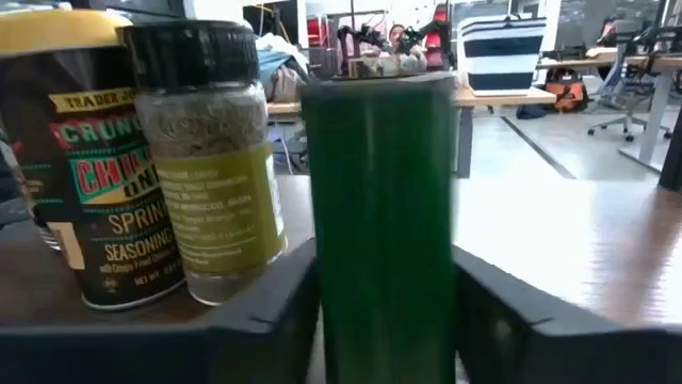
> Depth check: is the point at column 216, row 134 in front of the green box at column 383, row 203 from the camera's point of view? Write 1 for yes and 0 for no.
0
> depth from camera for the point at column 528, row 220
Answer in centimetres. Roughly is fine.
20 centimetres
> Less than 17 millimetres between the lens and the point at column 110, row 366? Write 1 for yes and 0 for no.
0
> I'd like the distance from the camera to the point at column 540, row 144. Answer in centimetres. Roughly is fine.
359 centimetres
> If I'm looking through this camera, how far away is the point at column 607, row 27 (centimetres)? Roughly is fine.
375 centimetres
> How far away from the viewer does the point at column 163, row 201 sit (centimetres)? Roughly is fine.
14 centimetres
